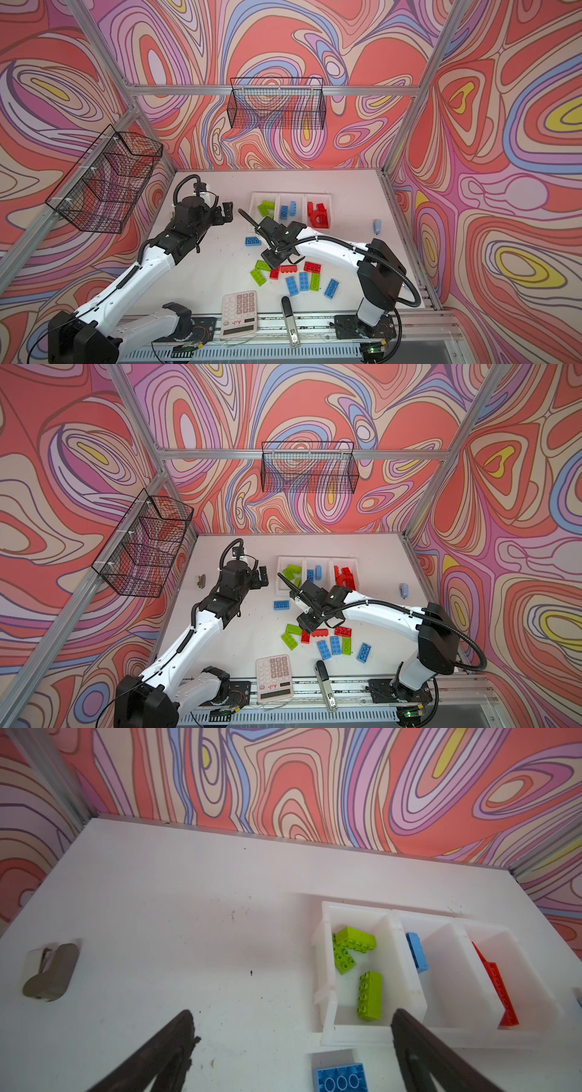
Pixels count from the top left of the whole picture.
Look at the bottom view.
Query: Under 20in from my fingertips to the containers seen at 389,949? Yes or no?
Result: Yes
